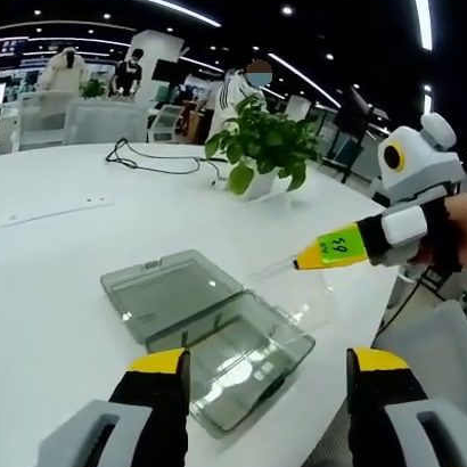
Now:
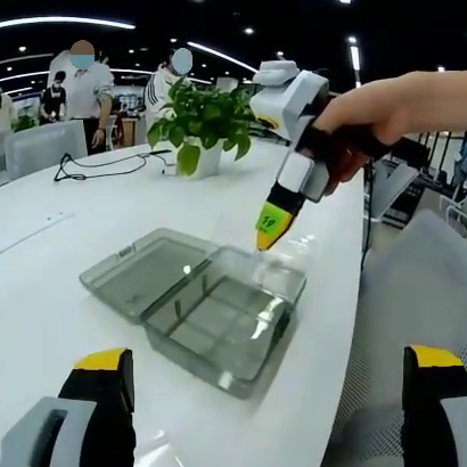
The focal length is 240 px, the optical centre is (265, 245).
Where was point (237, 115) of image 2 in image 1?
[298, 147]
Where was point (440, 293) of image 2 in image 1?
[435, 394]
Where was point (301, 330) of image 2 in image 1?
[292, 390]
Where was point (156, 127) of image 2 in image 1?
[216, 138]
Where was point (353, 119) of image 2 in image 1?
moved
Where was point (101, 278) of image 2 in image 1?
[121, 284]
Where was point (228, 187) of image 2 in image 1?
[272, 217]
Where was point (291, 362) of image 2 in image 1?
[271, 418]
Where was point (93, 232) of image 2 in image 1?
[128, 230]
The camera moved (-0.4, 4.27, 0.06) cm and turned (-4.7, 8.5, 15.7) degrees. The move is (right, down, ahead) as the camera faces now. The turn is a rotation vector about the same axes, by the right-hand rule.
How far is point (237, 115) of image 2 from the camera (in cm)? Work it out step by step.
Same point in image 1: (298, 147)
Lens distortion: too large to triangulate
Depth ≈ 61.9 cm
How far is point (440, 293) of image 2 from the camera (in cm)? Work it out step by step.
Same point in image 1: (435, 394)
Lens distortion: too large to triangulate
Depth ≈ 22.1 cm
